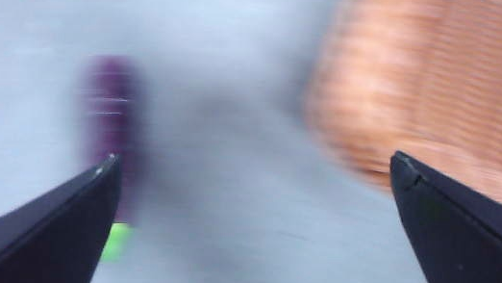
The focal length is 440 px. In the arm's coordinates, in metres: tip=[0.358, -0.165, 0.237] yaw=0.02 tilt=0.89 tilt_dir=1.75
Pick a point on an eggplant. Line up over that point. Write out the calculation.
Eggplant: at (113, 122)
Going straight down, the gripper lands at: (316, 262)
Gap right in the picture ≈ -0.153 m
Gap up in the picture ≈ 0.104 m
Picture right, in the arm's axes = (cos(yaw), sin(yaw)) = (cos(0.02), sin(0.02)) = (1.000, 0.020)
Picture up, in the arm's axes = (-sin(yaw), cos(yaw)) = (-0.020, 1.000)
Move = gap right × picture right + gap up × picture up = -0.153 × (1.000, 0.020) + 0.104 × (-0.020, 1.000) = (-0.155, 0.101) m
Goal = tip + move = (0.358, -0.165) + (-0.155, 0.101) = (0.203, -0.064) m
Distance to move = √((-0.155)² + 0.101²) = 0.185 m
Already lined up (within 0.02 m)? 0.185 ≥ 0.02, so no
